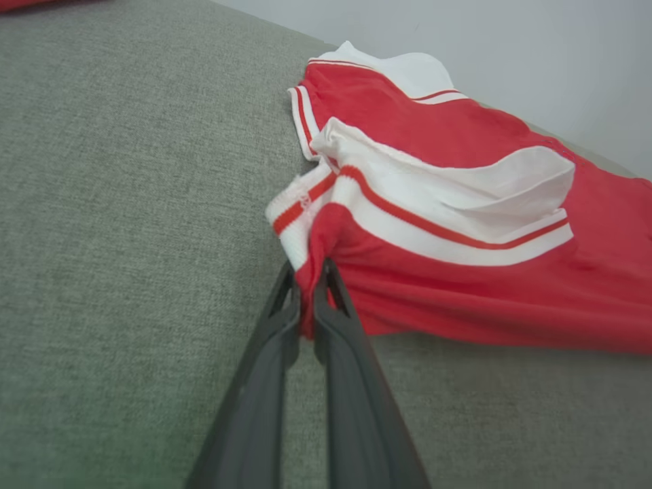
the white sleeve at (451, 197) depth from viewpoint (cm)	15.8
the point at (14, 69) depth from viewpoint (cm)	13.5
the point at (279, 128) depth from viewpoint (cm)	17.7
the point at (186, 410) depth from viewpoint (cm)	9.4
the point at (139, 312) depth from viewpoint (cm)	10.2
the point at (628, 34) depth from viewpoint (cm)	56.8
